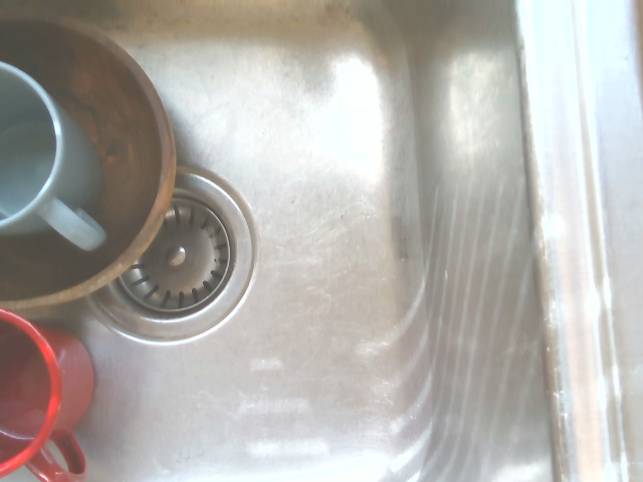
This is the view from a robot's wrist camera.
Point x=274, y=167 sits 40.3 centimetres from the camera.
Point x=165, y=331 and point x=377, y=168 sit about 17.4 centimetres from each other.
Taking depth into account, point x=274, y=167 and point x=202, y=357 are 13.3 centimetres apart.
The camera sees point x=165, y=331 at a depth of 39.2 centimetres.
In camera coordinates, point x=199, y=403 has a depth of 39.0 centimetres.
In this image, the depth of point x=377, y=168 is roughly 40.5 centimetres.
